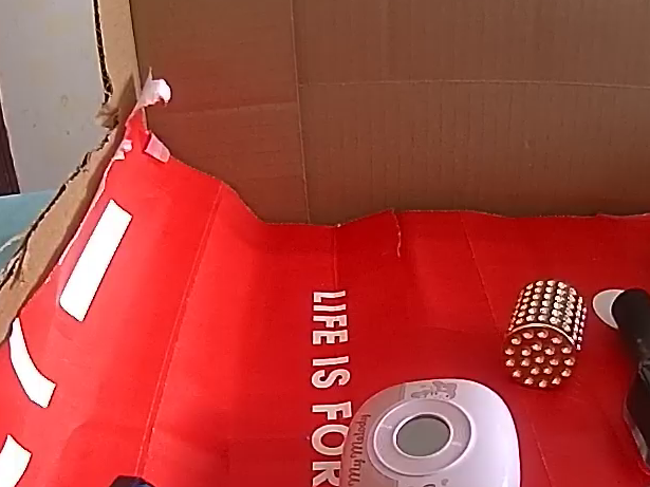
Would tapping the studded cap located at <544, 334> from the right move it closer to the middle of the image?
1) yes
2) no
1
If the robot turned its wrist camera as little as possible so that the cardboard tray located at <481, 96> ended up dead centre, would it turn left or right?
1) left
2) right
2
If the image were rotated 180 degrees, which side would the cardboard tray located at <481, 96> be on, right or left?
1) right
2) left
2
